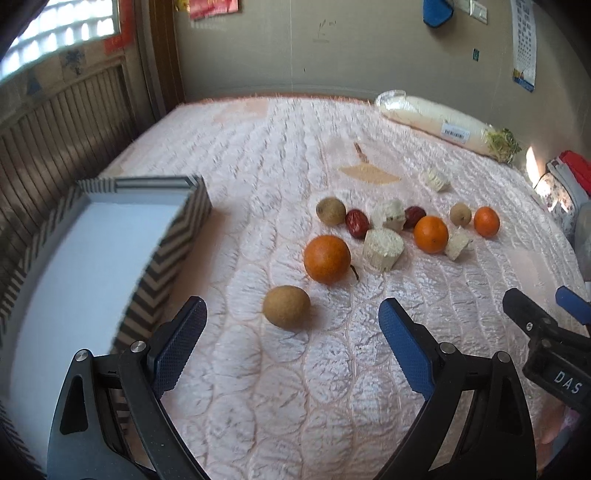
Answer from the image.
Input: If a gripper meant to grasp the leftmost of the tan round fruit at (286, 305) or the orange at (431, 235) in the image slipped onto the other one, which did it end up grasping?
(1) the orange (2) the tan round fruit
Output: 1
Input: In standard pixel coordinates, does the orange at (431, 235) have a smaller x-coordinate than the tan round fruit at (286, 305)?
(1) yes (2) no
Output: 2
